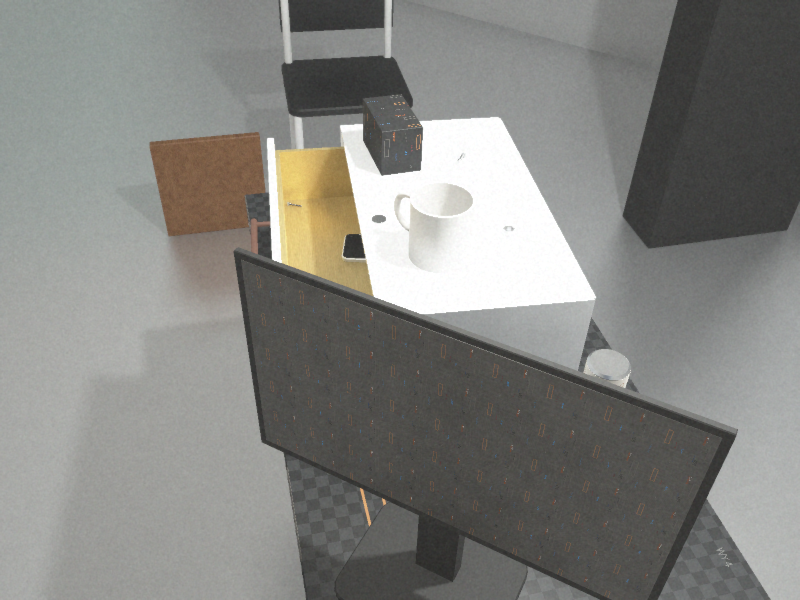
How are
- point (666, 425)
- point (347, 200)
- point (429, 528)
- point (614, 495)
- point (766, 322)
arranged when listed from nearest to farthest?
1. point (666, 425)
2. point (614, 495)
3. point (429, 528)
4. point (347, 200)
5. point (766, 322)

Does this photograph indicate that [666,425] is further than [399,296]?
No

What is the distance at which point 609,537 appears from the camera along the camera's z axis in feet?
2.564

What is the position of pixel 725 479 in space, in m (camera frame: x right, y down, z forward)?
(0.871, 0.480, 2.049)

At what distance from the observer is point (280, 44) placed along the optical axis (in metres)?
4.177

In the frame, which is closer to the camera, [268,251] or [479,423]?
[479,423]

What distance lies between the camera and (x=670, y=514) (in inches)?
28.34

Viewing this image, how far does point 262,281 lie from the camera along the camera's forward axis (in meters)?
0.809

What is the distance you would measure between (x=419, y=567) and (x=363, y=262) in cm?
50.4

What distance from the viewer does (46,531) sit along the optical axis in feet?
6.175

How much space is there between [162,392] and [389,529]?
1.360 metres

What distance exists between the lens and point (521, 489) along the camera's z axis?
805mm

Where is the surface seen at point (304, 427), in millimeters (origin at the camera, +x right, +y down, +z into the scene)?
(-117, 156, 936)

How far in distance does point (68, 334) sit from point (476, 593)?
1.844m

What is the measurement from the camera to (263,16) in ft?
14.700

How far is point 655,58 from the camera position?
159.38 inches

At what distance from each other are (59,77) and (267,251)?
2.849 m
